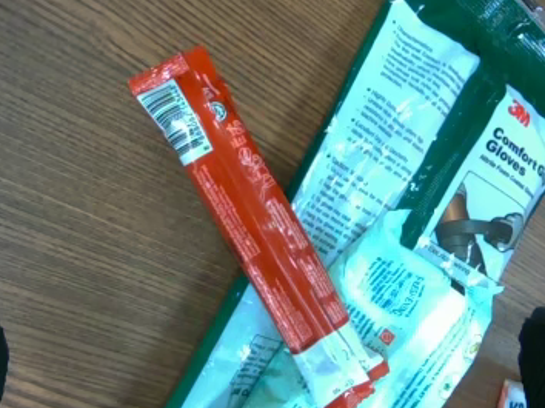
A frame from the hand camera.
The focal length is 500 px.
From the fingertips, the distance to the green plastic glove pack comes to 6.5 inches.
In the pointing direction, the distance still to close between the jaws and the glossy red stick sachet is 3.5 inches.
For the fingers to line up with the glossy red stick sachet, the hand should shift 0.2 inches left.
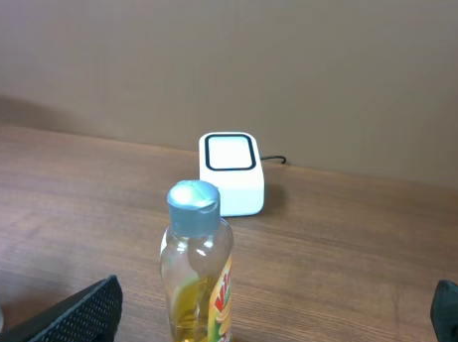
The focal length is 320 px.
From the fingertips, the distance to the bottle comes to 4.7 inches.
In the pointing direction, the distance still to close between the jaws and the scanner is 13.4 inches.
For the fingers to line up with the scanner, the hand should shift 2.6 inches left.
